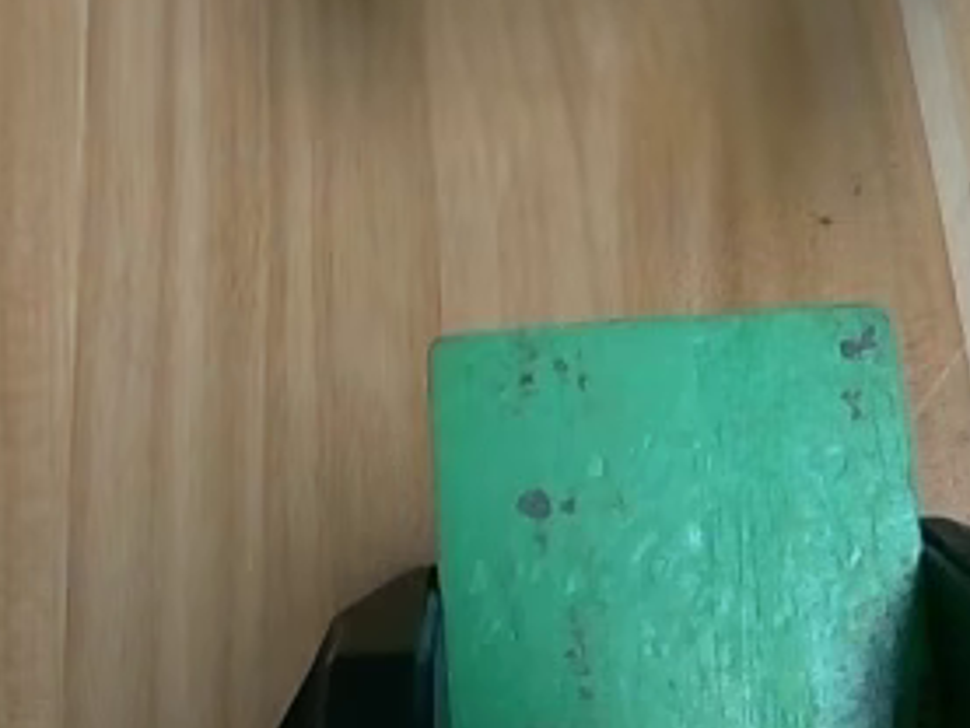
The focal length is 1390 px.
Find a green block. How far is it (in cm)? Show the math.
Pixel: (674, 498)
Endpoints: (438, 569), (920, 533)
Apparent size = √((920 - 438)² + (569 - 533)²) = 483 px
Actual size ≈ 4.1 cm
Distance from the camera = focal length × actual size / apparent size = 1390 × 4.1 / 483 = 11.8 cm
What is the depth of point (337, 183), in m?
0.224
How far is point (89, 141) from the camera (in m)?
0.227
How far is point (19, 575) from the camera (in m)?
0.205
